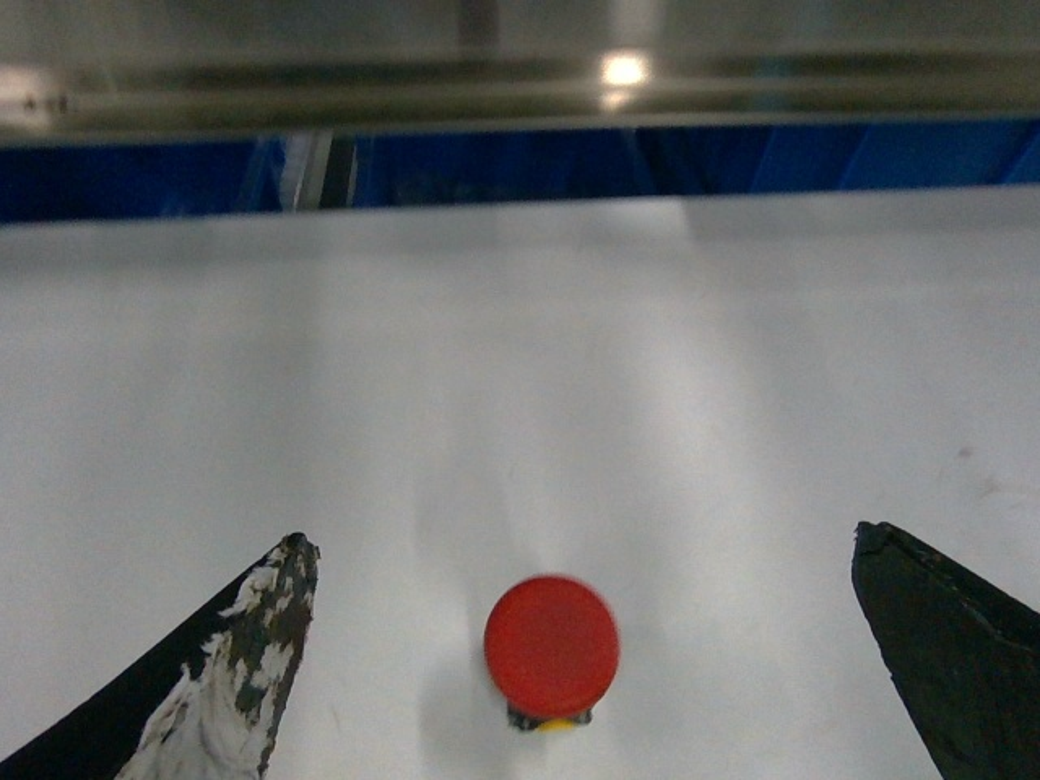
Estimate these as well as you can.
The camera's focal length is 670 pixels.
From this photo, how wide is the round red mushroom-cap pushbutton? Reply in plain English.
3.6 centimetres, roughly.
